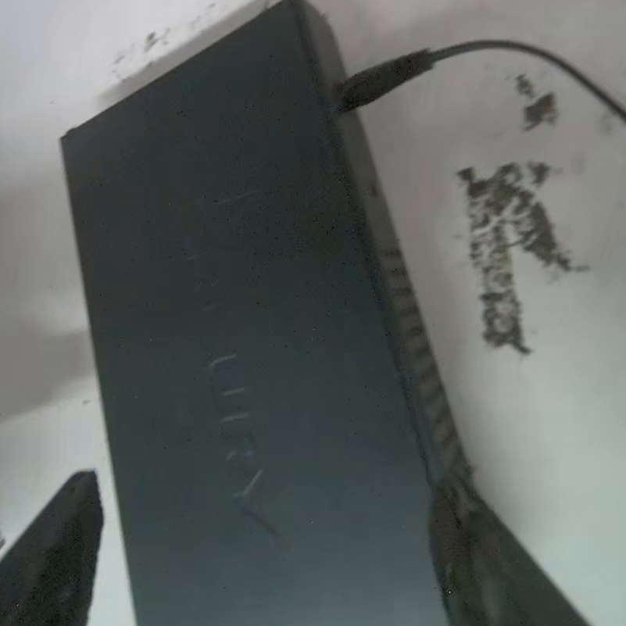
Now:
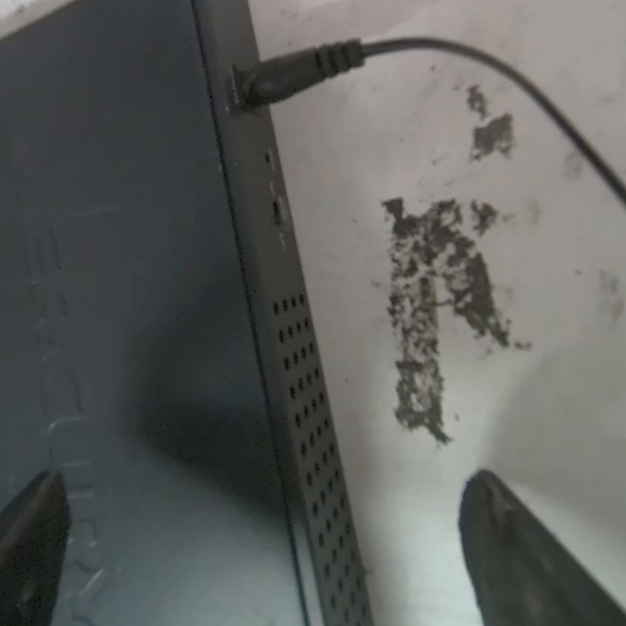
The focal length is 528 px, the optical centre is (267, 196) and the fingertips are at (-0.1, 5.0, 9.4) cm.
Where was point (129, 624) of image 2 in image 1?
[290, 506]
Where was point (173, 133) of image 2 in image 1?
[294, 133]
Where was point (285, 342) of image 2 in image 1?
[393, 278]
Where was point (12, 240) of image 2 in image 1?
[170, 229]
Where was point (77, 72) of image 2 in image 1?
[215, 99]
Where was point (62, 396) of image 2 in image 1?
[219, 342]
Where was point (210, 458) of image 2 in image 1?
[342, 370]
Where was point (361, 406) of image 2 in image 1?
[454, 334]
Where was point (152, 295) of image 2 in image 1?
[286, 254]
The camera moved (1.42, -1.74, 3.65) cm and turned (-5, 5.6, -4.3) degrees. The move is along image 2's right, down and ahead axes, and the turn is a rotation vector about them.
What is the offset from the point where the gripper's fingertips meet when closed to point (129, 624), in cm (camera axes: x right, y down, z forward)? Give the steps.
Match in image 1: (290, 506)
Lens distortion: small
With the camera's turn undone = (290, 506) rotated by (5, -5.6, 4.3) degrees = (218, 447)
Disparity in y = 447 - 624 = -177 px
Pixels from centre = 447 - 196 = 251 px
Depth = (focal length * move down - pixels from centre * move ahead) / disparity = (528 * (-1.74) - 251 * 3.65) / (-177) = (-918.72 - 916.15) / (-177) = -1834.87 / (-177) = 10.4 cm
Right of the camera ≈ -2.7 cm
Down from the camera ≈ 7.9 cm
Offset = (right, down, depth) - fingertips = (-2.7, 7.9, 10.4) - (-0.1, 5.0, 9.4) = (-2.6, 2.9, 1.0) cm
Would the fingertips close on that exact spot? no
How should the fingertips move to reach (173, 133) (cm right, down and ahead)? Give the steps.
Match in image 1: (294, 133)
Lens distortion: small
With the camera's turn undone = (294, 133) rotated by (5, -5.6, 4.3) degrees = (249, 86)
Disparity in x = 249 - 173 = 76 px
Pixels from centre = 249 - 267 = -18 px
Depth = (focal length * move right - pixels from centre * move ahead) / disparity = (528 * 1.42 - (-18) * 3.65) / 76 = (749.76 - (-65.7)) / 76 = 815.46 / 76 = 10.7 cm
Right of the camera = (x - centre x) * depth / focal length = (173 - 267) * 10.7 / 528 = -1.9 cm
Down from the camera = (y - centre y) * depth / focal length = (133 - 196) * 10.7 / 528 = -1.3 cm
Offset = (right, down, depth) - fingertips = (-1.9, -1.3, 10.7) - (-0.1, 5.0, 9.4) = (-1.8, -6.3, 1.3) cm
Would the fingertips close on that exact spot? no
